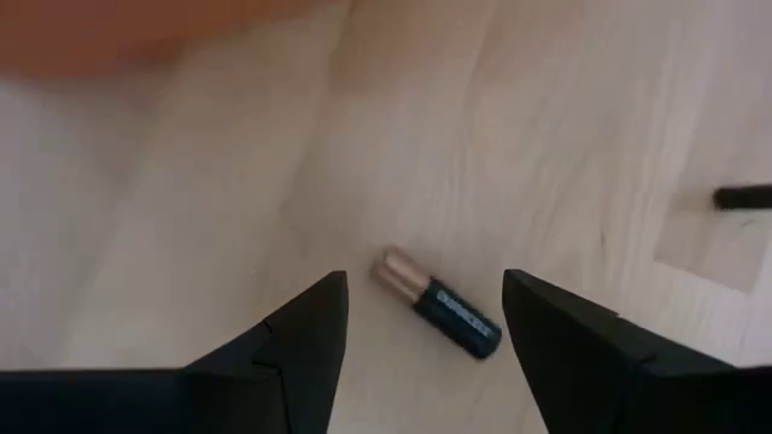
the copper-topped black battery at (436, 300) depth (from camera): 128 mm
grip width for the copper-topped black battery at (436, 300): 13 mm
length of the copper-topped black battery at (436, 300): 49 mm
